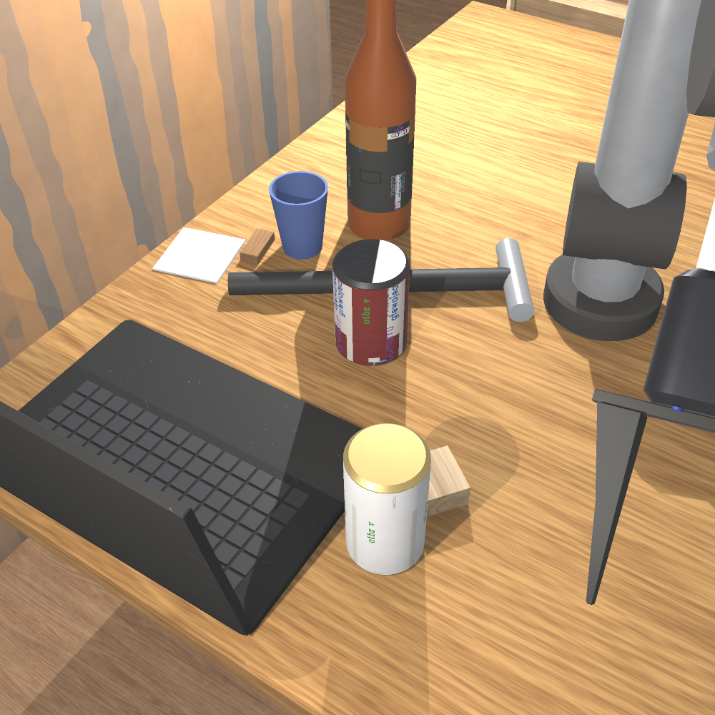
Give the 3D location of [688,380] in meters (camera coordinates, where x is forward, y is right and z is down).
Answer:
(0.377, 0.143, 0.010)

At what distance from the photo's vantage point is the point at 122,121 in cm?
132.8

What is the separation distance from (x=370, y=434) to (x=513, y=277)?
0.348 m

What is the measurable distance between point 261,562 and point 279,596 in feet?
0.105

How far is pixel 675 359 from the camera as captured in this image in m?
0.382

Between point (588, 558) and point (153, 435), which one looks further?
point (153, 435)

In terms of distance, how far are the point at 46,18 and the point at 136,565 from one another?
2.563 ft

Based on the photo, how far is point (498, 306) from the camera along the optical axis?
0.947m

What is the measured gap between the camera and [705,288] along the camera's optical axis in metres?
0.380

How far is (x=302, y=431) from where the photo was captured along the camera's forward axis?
811 mm

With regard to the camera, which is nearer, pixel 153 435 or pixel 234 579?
pixel 234 579

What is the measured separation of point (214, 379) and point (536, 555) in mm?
348

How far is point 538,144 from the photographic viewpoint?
1.171m

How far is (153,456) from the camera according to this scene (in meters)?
0.791

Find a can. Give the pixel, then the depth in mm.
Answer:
(386, 497), 637 mm

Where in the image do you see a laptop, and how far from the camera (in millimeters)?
[189, 451], 796 millimeters

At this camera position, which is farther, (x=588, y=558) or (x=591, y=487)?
(x=591, y=487)

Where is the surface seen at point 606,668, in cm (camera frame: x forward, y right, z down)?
(66.1, 18.9, 23.5)

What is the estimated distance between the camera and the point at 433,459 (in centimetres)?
77.1
